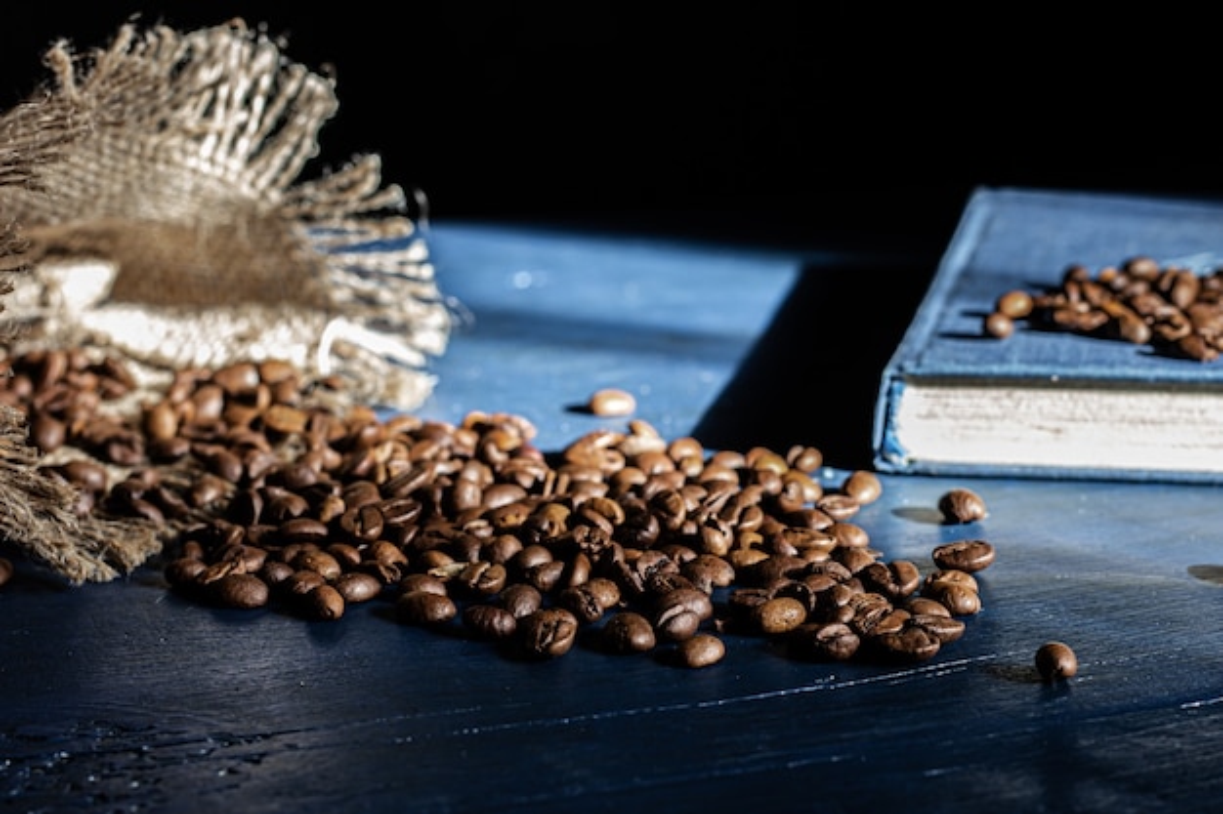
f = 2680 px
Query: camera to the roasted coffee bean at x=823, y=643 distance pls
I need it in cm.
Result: approximately 43.2 cm
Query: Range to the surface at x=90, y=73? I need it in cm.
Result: approximately 48.3 cm
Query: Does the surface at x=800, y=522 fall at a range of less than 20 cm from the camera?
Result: nope
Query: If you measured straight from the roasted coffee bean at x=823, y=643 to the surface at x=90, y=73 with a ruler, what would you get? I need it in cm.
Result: approximately 17.0 cm
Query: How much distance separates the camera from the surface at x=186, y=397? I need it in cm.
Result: approximately 54.9 cm
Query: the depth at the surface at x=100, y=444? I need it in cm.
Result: approximately 52.5 cm
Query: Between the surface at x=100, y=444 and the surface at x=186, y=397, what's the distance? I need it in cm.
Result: approximately 2.9 cm
